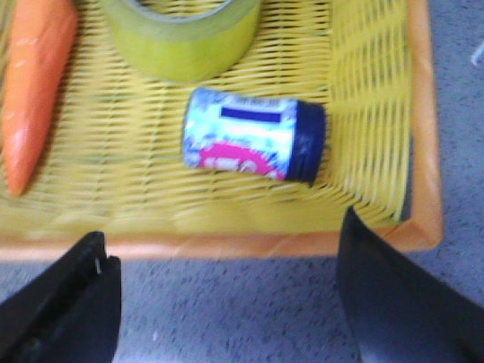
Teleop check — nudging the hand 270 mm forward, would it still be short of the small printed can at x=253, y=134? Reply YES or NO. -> NO
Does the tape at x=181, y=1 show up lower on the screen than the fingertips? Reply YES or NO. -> NO
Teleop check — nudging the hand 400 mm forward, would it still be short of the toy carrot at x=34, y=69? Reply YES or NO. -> NO
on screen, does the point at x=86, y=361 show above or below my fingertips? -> below
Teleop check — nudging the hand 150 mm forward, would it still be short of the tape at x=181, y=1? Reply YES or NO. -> YES
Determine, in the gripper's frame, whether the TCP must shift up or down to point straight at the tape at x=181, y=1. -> up
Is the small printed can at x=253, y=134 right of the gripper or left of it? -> right
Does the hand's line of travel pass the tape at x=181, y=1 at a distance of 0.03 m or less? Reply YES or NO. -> NO
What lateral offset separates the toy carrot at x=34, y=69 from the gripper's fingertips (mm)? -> 120 mm left
